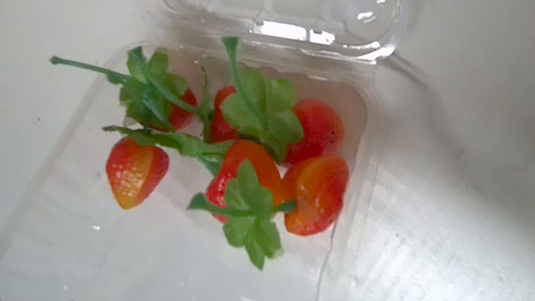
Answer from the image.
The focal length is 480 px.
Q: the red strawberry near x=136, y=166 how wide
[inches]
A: 0.7
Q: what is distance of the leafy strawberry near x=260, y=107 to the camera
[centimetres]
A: 14.9
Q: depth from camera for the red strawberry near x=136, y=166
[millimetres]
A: 158
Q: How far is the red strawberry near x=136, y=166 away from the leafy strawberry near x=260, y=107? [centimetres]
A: 4.6
